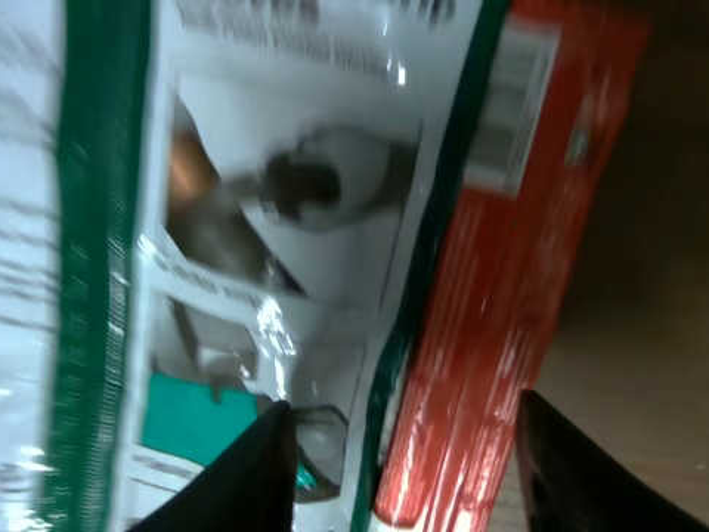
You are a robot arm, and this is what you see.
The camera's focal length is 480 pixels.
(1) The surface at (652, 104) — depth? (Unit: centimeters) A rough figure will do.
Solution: 9 centimetres
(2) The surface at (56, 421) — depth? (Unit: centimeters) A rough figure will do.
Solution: 12 centimetres
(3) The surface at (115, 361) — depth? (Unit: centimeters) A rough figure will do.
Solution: 11 centimetres
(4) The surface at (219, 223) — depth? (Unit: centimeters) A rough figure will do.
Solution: 10 centimetres
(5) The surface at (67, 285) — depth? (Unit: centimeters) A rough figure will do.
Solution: 11 centimetres
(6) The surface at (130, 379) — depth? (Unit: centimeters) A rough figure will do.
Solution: 11 centimetres
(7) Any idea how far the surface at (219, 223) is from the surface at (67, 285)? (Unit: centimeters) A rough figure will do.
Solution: 4 centimetres
